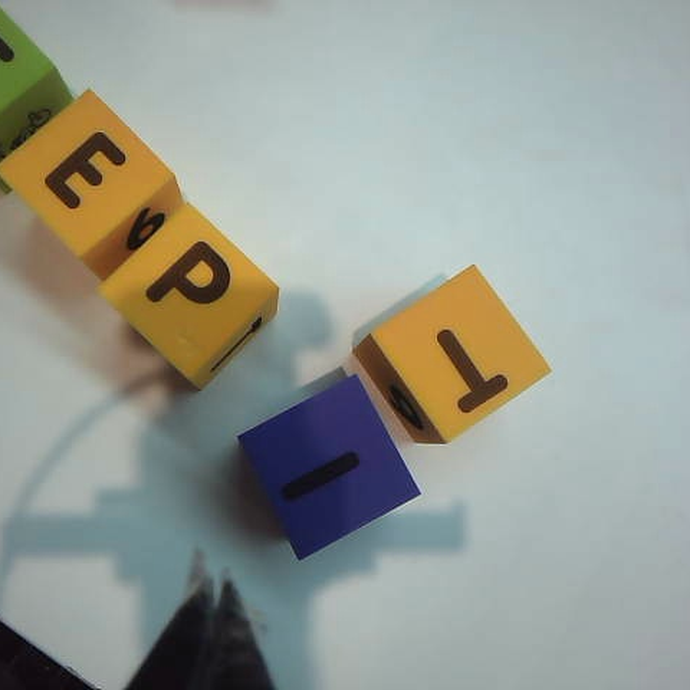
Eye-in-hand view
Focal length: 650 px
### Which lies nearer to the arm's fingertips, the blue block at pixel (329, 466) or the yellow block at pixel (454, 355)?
the blue block

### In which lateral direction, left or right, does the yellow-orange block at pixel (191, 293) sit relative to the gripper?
left

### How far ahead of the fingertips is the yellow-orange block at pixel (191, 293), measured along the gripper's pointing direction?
around 16.0 cm

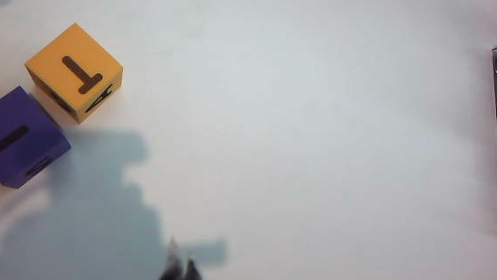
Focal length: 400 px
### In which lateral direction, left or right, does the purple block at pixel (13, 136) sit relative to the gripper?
left

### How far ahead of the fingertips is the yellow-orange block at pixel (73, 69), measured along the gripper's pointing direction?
around 21.2 cm

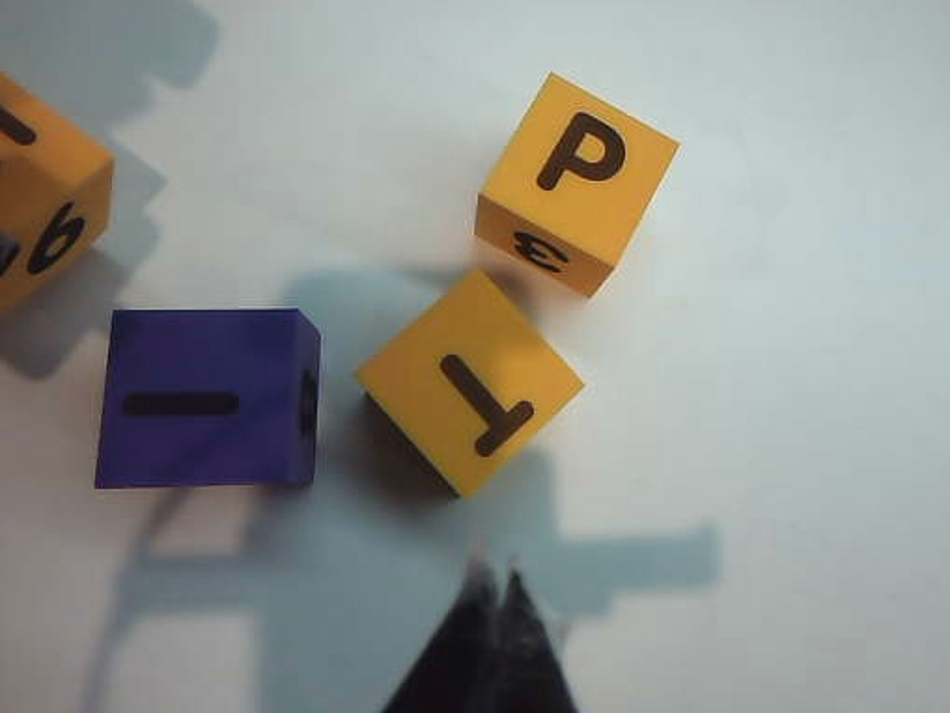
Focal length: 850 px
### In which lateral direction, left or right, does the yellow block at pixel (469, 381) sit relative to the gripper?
left

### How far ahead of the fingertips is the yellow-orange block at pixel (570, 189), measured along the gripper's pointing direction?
around 18.5 cm

